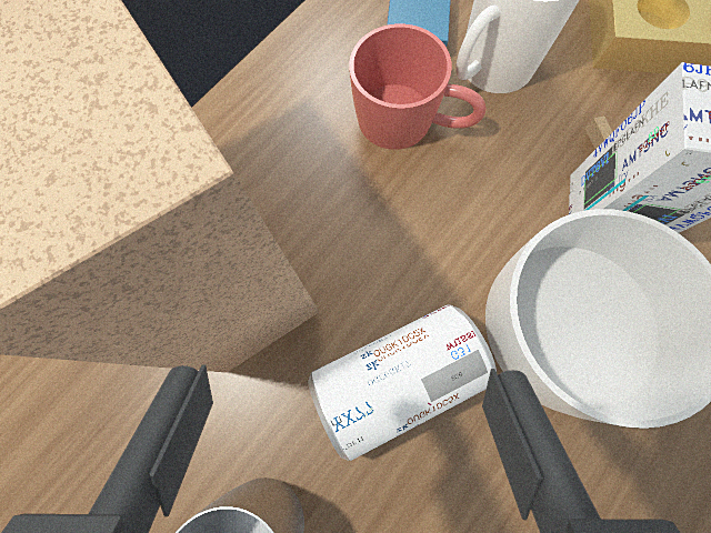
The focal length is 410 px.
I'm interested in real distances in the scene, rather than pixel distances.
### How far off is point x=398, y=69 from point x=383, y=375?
28.4 cm

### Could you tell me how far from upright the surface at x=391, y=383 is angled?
88°

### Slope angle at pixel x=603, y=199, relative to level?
90°

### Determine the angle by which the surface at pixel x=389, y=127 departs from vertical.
5°

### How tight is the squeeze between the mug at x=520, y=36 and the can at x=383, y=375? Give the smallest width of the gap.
20.8 cm

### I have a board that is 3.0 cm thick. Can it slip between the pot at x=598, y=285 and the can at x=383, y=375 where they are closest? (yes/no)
no

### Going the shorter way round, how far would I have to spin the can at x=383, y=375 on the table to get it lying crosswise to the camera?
26°

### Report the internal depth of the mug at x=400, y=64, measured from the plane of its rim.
6.3 cm

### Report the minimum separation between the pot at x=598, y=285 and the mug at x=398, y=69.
11.3 cm

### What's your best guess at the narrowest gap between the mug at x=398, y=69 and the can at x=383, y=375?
15.5 cm

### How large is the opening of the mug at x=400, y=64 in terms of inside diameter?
7.6 cm

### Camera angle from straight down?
16°

